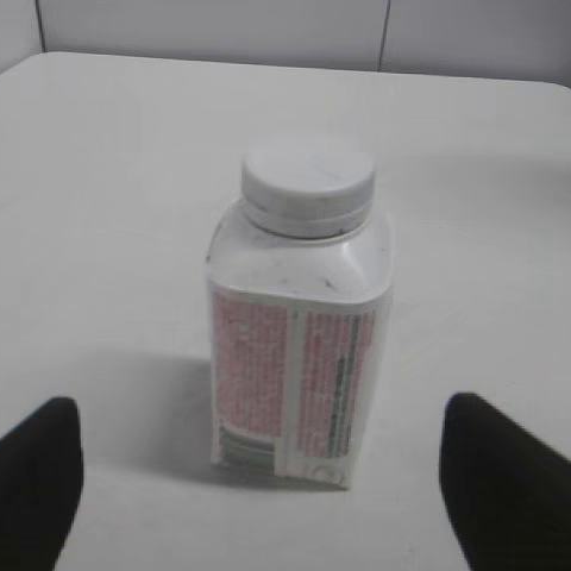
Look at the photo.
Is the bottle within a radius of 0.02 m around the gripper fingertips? no
